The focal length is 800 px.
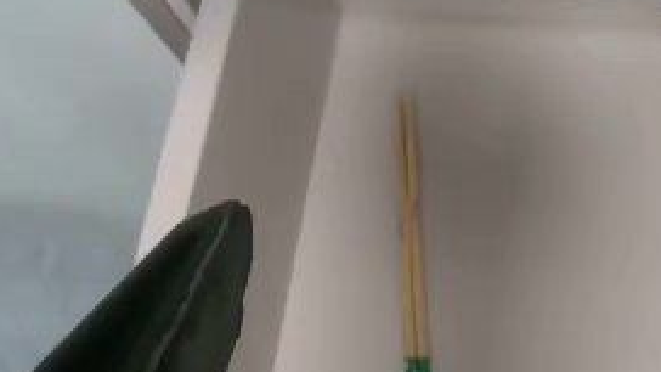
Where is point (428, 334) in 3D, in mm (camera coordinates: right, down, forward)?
(56, 84, 445)

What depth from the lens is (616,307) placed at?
1.363 ft

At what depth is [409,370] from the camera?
1.442 feet

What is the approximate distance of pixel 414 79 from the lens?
49.5 centimetres

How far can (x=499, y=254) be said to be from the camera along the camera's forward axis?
1.461ft

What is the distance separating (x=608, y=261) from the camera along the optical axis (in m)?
0.424

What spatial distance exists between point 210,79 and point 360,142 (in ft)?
0.392

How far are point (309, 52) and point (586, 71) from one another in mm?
164

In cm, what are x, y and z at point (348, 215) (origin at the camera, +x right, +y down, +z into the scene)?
(1.2, 1.8, 48.1)

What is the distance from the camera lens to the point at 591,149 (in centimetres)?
44.7

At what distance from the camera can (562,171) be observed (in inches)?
17.67

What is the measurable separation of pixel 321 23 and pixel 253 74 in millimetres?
87

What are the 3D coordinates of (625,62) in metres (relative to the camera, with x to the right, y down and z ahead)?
(0.176, -0.075, 0.458)

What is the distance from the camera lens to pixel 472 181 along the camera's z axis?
464 mm

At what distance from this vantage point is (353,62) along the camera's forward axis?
51.1 cm
